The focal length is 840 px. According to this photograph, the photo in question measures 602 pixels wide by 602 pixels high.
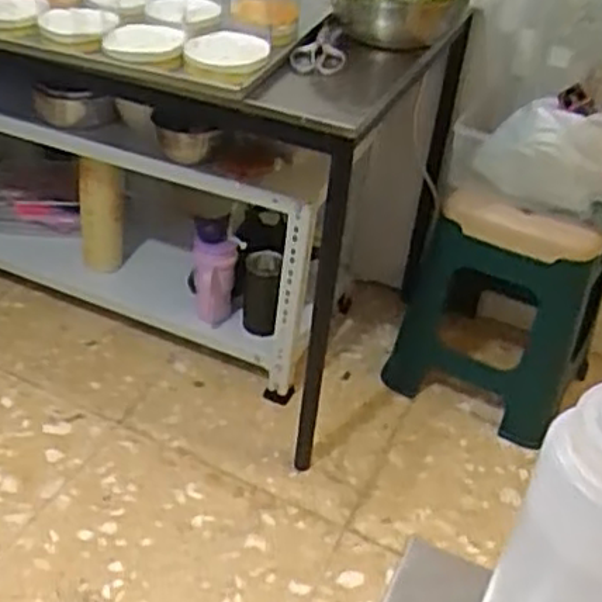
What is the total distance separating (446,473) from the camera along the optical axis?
1736mm

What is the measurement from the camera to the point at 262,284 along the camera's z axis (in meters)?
1.778

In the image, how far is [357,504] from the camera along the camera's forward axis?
159.8 centimetres

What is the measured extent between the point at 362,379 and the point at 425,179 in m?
0.480

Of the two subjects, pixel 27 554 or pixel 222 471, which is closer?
pixel 27 554

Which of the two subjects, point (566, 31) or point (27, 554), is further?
point (566, 31)

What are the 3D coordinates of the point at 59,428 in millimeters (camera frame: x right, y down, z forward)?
(-488, 259, 1662)

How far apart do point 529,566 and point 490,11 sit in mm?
1315

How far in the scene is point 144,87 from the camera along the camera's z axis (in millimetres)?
1322

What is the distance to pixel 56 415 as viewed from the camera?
5.549ft

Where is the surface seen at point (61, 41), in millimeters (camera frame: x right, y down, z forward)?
(-390, -426, 1318)

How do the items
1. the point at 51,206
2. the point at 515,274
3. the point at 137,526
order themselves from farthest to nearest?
the point at 51,206, the point at 515,274, the point at 137,526

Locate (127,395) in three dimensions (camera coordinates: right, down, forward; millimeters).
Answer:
(-369, 202, 1760)

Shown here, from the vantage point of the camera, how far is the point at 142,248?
6.287 feet

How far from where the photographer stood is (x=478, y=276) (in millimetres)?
1759

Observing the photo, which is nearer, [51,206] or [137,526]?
[137,526]

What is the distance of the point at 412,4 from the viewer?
1.379 meters

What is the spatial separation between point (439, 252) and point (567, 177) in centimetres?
31.0

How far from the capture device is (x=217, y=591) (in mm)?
1438

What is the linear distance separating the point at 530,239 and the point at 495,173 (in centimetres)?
14.0

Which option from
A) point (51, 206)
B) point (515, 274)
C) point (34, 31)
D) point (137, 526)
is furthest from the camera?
point (51, 206)

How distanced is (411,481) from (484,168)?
0.618 m

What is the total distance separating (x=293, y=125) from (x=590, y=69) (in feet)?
1.864
